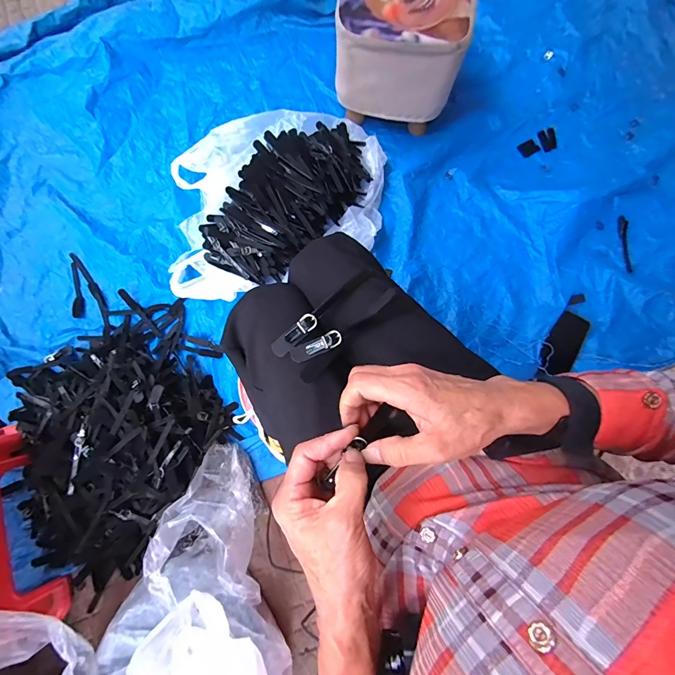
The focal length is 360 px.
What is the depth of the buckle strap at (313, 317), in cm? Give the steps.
Opposite edges: (275, 354), (366, 271)
Real size ≈ 13.5 cm
Size in pixels = √((366 − 275)² + (354 − 271)²) = 123 px
Distance from the camera = focal length × real size ÷ size in pixels = 360 × 13.5 ÷ 123 = 39.5 cm
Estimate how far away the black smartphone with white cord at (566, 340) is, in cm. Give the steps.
Opposite edges: (572, 311), (539, 377)
Real size ≈ 16.3 cm
Size in pixels = √((572 − 539)² + (377 − 311)²) = 74 px
Distance from the camera = focal length × real size ÷ size in pixels = 360 × 16.3 ÷ 74 = 79.3 cm
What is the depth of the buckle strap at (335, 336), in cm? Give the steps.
Opposite edges: (283, 340), (395, 294)
Real size ≈ 13.3 cm
Size in pixels = √((395 − 283)² + (340 − 294)²) = 121 px
Distance from the camera = focal length × real size ÷ size in pixels = 360 × 13.3 ÷ 121 = 39.6 cm
